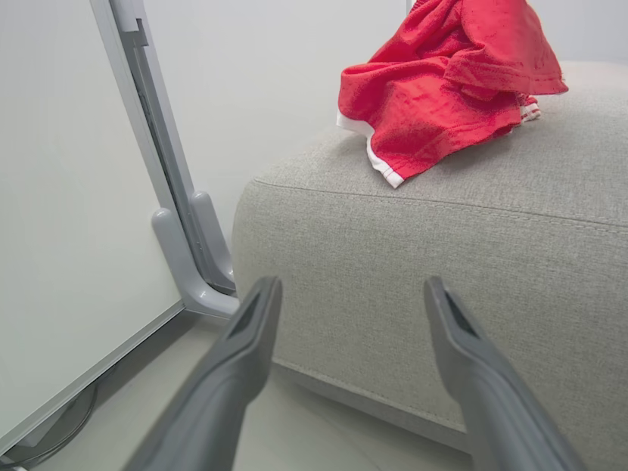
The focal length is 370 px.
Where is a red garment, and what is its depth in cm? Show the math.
Position in the image: (439, 93)
Edges: (341, 125), (540, 28)
Apparent size = √((540 − 341)² + (125 − 28)²) = 221 px
True size ≈ 18.2 cm
Depth = focal length × true size ÷ apparent size = 370 × 18.2 ÷ 221 = 30.5 cm
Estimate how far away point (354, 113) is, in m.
0.326
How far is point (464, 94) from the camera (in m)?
0.294
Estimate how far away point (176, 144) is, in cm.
59.1
